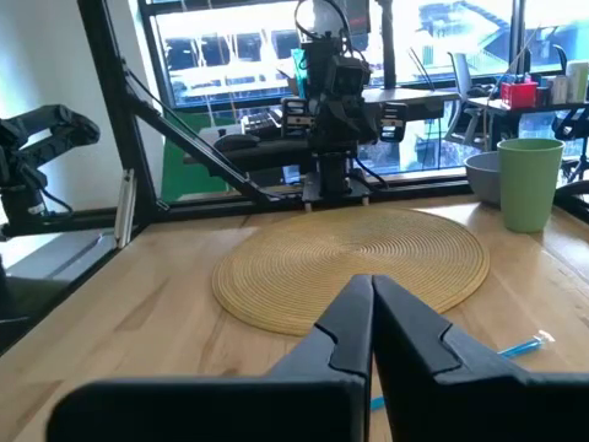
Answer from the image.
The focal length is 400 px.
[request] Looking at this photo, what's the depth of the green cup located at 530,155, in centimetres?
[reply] Its depth is about 52.1 centimetres.
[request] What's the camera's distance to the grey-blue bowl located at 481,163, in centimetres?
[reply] 70.5 centimetres.
